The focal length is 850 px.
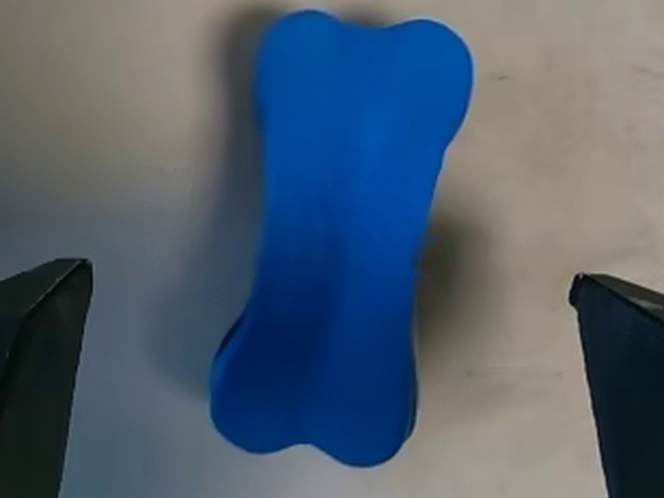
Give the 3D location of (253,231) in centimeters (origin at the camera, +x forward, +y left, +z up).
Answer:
(13.7, 1.3, 0.3)

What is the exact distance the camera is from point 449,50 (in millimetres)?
121

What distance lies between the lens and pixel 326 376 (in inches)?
4.88

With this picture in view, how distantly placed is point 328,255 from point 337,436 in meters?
0.026

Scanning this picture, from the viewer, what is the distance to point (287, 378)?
0.408 feet

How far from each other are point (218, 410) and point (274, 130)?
0.138 ft

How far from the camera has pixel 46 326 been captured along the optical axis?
96 mm

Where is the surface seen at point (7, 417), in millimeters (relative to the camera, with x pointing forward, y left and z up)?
(81, 32, -16)

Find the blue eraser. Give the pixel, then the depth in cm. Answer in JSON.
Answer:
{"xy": [343, 240], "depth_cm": 12.3}

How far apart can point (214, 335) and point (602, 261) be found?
6.3 centimetres

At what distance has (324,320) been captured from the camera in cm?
12.3

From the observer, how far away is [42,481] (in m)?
0.094

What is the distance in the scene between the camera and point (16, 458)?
8.3cm

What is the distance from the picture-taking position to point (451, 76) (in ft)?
0.397
